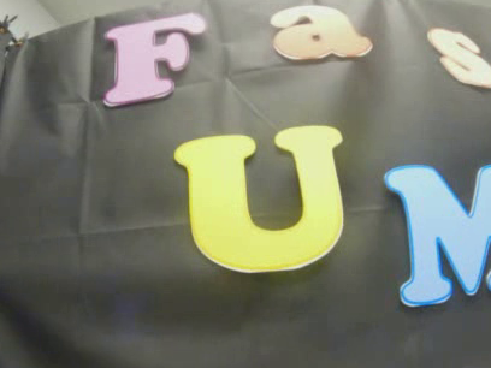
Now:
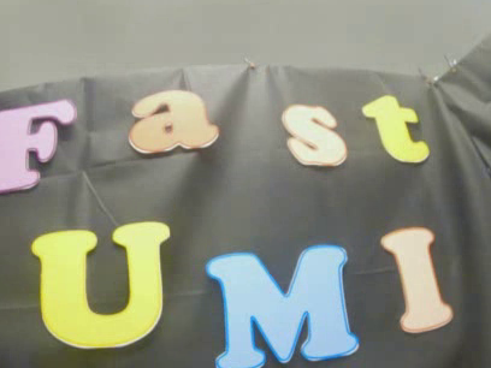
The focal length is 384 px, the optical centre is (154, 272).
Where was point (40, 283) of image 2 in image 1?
[187, 195]
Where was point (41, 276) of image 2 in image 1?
[189, 186]
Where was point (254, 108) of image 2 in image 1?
[397, 27]
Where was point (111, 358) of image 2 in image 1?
[274, 289]
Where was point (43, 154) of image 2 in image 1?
[175, 63]
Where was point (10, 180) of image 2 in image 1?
[138, 90]
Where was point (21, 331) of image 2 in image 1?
[162, 255]
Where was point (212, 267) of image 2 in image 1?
[391, 179]
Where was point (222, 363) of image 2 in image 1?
[406, 294]
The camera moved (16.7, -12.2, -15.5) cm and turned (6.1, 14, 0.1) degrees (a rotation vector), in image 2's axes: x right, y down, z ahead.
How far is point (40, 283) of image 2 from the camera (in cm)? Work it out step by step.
Same point in image 1: (187, 195)
Lens distortion: too large to triangulate
Depth ≈ 94.8 cm
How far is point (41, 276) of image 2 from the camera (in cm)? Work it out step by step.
Same point in image 1: (189, 186)
Lens distortion: too large to triangulate
Depth ≈ 95.5 cm
